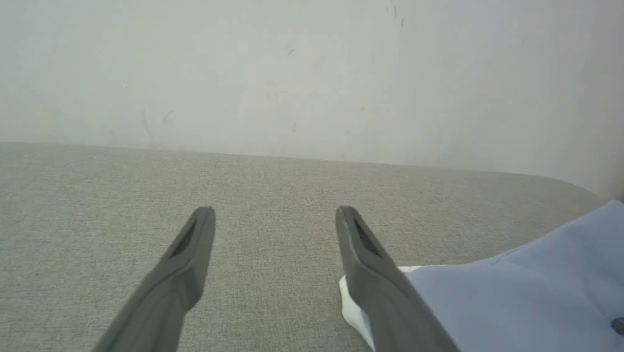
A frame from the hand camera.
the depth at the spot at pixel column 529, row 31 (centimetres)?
60.1 cm.
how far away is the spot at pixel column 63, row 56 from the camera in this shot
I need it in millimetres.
448 mm.
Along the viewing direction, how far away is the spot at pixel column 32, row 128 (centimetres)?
48.4 cm.
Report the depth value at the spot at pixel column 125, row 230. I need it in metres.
0.235 m.
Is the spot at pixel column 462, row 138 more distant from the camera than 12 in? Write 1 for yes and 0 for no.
1
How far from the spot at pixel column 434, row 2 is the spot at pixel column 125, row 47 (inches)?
20.1 in.
